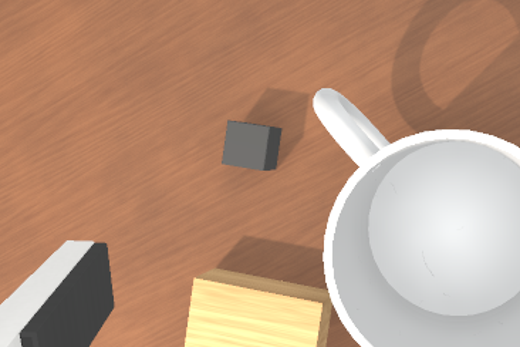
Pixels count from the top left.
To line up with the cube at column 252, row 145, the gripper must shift left.
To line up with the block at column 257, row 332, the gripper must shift left.
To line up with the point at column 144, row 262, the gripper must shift left.
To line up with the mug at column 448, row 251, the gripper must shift right.
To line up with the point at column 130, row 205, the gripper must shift left.
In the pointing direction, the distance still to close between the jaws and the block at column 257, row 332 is 145 mm.
